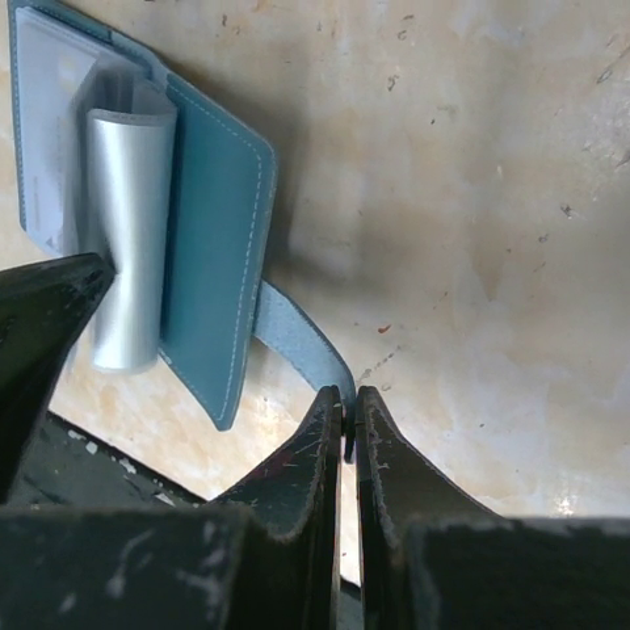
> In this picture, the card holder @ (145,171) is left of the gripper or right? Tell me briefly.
Looks like left.
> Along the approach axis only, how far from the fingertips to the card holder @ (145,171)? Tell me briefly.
About 57 mm.
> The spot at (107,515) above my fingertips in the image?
No.
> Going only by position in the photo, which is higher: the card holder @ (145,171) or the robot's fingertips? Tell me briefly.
In the photo, the card holder @ (145,171) appears higher than the robot's fingertips.
